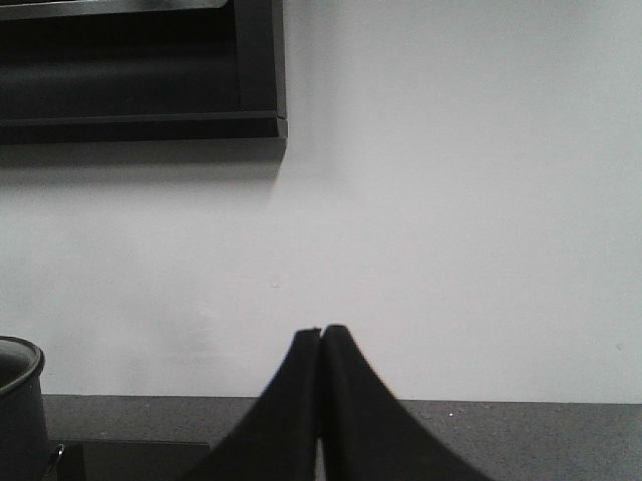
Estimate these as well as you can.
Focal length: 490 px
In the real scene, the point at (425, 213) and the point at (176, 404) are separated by 14 inches, point to point.
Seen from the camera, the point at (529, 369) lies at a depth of 23 inches.
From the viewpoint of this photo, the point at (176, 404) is 23 inches away.
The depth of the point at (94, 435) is 21 inches.
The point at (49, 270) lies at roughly 23 inches from the camera.
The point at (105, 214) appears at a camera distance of 23 inches.
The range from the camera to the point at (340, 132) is 21 inches.
